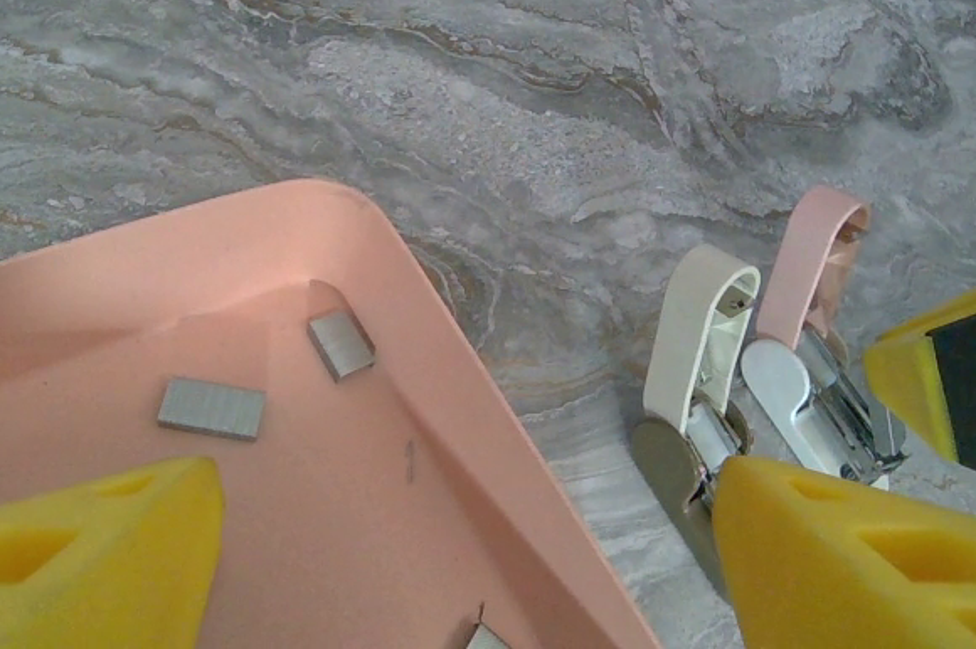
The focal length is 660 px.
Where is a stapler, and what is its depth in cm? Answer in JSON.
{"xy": [692, 429], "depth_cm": 20.2}
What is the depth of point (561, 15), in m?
0.334
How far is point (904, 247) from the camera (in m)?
0.317
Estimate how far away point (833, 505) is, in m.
0.073
